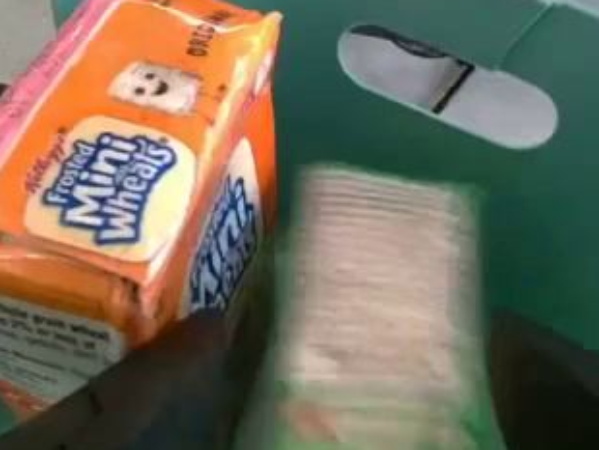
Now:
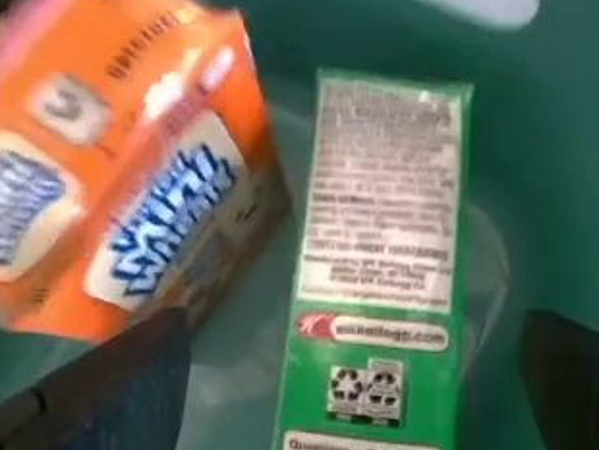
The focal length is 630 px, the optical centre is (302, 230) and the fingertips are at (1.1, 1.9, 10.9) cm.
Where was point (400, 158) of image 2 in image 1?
[409, 247]
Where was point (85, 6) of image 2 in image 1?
[139, 9]
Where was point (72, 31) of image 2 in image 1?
[132, 29]
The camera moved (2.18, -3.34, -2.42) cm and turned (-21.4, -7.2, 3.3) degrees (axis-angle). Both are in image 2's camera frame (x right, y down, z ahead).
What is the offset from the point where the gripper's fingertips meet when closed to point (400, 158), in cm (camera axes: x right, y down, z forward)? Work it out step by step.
Match in image 1: (409, 247)
Lens distortion: small
Without the rotation = (409, 247) rotated by (21.4, 7.2, -3.3) degrees = (497, -11)
Shift in y = -11 - 158 = -169 px
Pixels from centre = -11 - 230 = -241 px
Depth = (focal length * move down - pixels from centre * move ahead) / shift = (630 * (-3.34) - (-241) * (-2.42)) / (-169) = (-2104.2 - 583.22) / (-169) = -2687.42 / (-169) = 15.9 cm
Right of the camera = (x - centre x) * depth / focal length = (400 - 302) * 15.9 / 630 = 2.5 cm
Down from the camera = (y - centre y) * depth / focal length = (158 - 230) * 15.9 / 630 = -1.8 cm
Offset = (right, down, depth) - fingertips = (2.5, -1.8, 15.9) - (1.1, 1.9, 10.9) = (1.4, -3.7, 5.0) cm
Is that point where the fingertips would close? no
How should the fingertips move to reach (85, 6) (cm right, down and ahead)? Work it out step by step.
Match in image 1: (139, 9)
Lens distortion: small
Without the rotation = (139, 9) rotated by (21.4, 7.2, -3.3) degrees = (171, -289)
Shift in y = -289 - 6 = -295 px
Pixels from centre = -289 - 230 = -519 px
Depth = (focal length * move down - pixels from centre * move ahead) / shift = (630 * (-3.34) - (-519) * (-2.42)) / (-295) = (-2104.2 - 1255.98) / (-295) = -3360.18 / (-295) = 11.4 cm
Right of the camera = (x - centre x) * depth / focal length = (85 - 302) * 11.4 / 630 = -3.9 cm
Down from the camera = (y - centre y) * depth / focal length = (6 - 230) * 11.4 / 630 = -4.1 cm
Offset = (right, down, depth) - fingertips = (-3.9, -4.1, 11.4) - (1.1, 1.9, 10.9) = (-5.0, -6.0, 0.5) cm
Is that point where the fingertips would close? no
